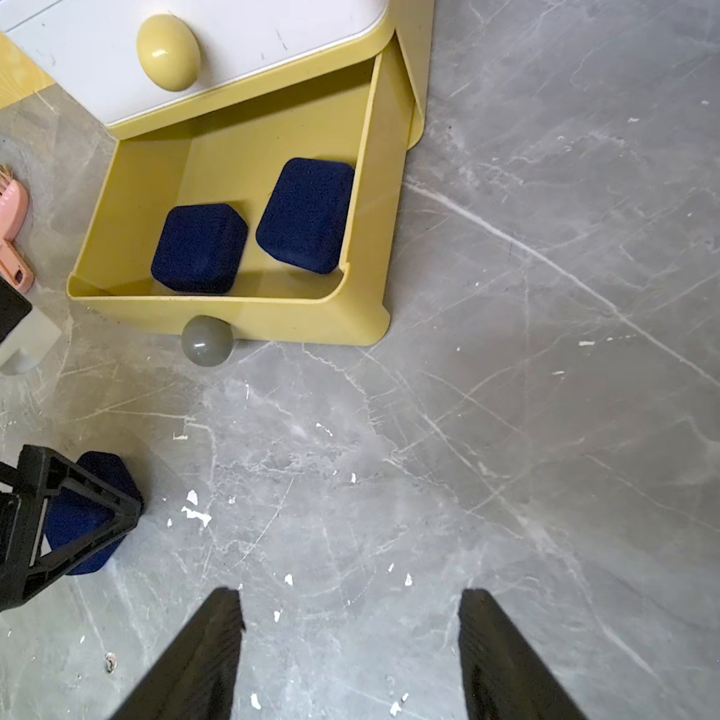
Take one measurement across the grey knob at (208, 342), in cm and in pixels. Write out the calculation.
True size ≈ 2.9 cm
Edges: (182, 329), (230, 353)
Size in pixels = √((230 − 182)² + (353 − 329)²) = 54 px
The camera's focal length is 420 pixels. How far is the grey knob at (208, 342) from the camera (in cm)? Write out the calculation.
Depth = focal length × true size ÷ size in pixels = 420 × 2.9 ÷ 54 = 22.6 cm
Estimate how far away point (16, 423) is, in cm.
35.4
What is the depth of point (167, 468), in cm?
27.4
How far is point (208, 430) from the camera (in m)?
0.269
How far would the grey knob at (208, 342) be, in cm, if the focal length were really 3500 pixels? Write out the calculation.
Depth = focal length × true size ÷ size in pixels = 3500 × 2.9 ÷ 54 = 188.0 cm
